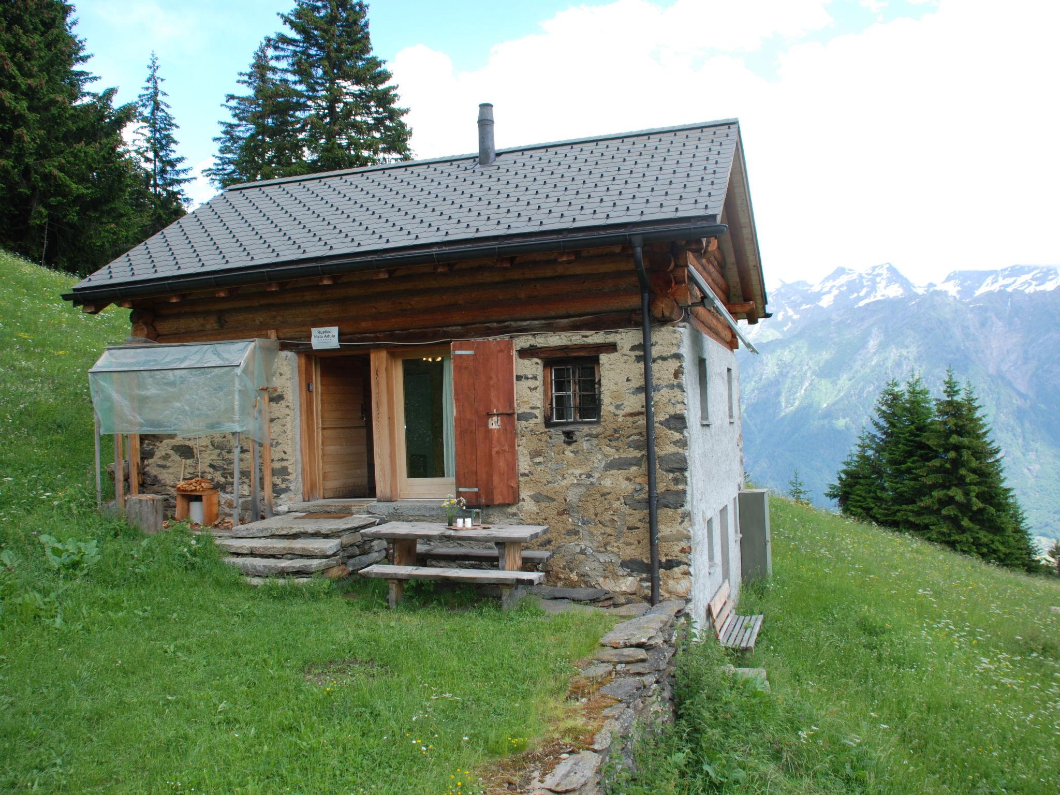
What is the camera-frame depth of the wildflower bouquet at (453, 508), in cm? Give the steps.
Opposite edges: (465, 499), (446, 523)
Actual size parallel to the image plane ~ 30.3 cm
Size in the image = sqrt((465 - 446)**2 + (523 - 499)**2) = 31 px
Focal length ~ 740 px
Distance from the camera = focal length * actual size / size in the image = 740 * 30.3 / 31 = 723.3 cm
